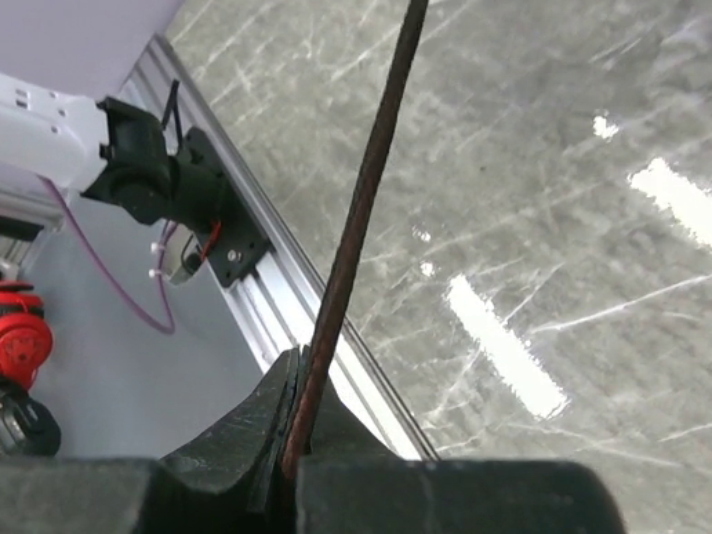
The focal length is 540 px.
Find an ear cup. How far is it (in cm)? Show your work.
Position in the image: (15, 341)
Endpoints: (1, 374), (30, 313)
Apparent size = √((30 − 1)² + (374 − 313)²) = 68 px
Actual size ≈ 8.7 cm
Depth = focal length × actual size / apparent size = 540 × 8.7 / 68 = 69.1 cm
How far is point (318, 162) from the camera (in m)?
0.495
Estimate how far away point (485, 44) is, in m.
0.404
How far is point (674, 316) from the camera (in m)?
0.303
